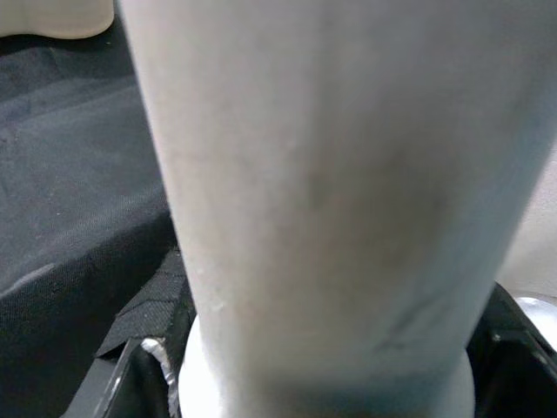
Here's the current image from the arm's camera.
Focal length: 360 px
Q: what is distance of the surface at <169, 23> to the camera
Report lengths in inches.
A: 1.7
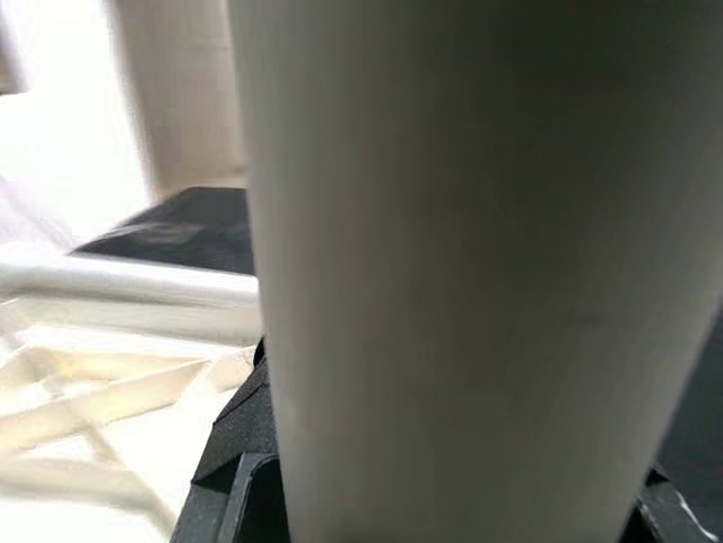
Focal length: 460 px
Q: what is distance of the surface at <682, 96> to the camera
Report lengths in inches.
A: 1.6
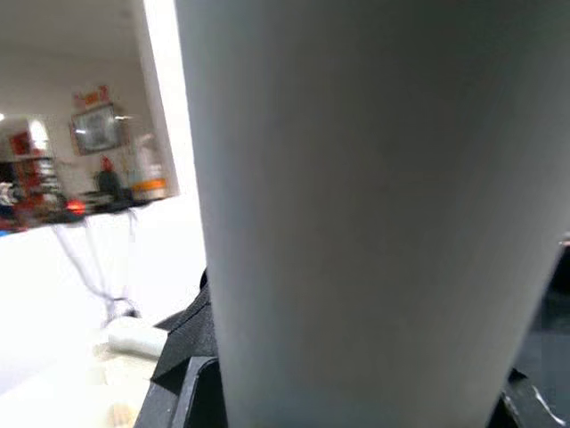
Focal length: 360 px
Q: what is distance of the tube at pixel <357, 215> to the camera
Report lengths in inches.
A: 1.6
